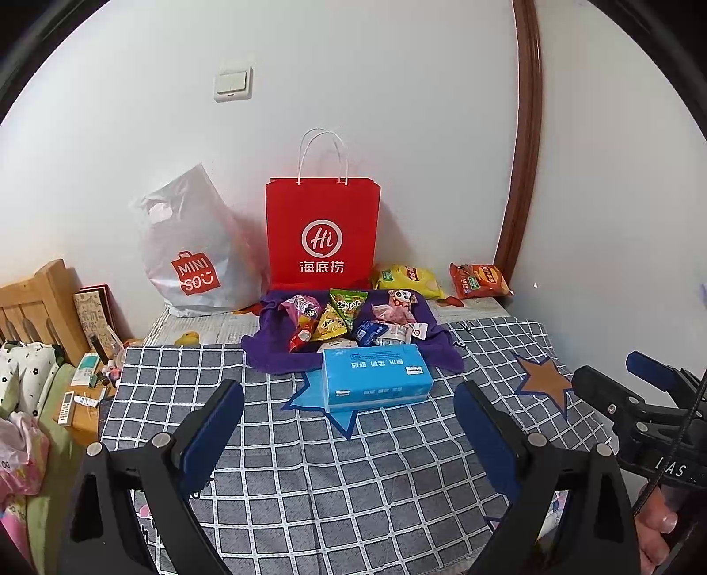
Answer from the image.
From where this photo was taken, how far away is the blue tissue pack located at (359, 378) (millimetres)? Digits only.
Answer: 372
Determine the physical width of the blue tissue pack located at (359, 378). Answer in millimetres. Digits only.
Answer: 94
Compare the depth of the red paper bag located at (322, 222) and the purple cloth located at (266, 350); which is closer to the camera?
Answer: purple cloth
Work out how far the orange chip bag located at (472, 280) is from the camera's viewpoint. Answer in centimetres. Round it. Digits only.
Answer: 71
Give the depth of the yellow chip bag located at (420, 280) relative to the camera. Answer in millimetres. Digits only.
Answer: 677
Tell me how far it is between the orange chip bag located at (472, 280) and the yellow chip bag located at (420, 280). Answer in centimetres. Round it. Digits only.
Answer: 17
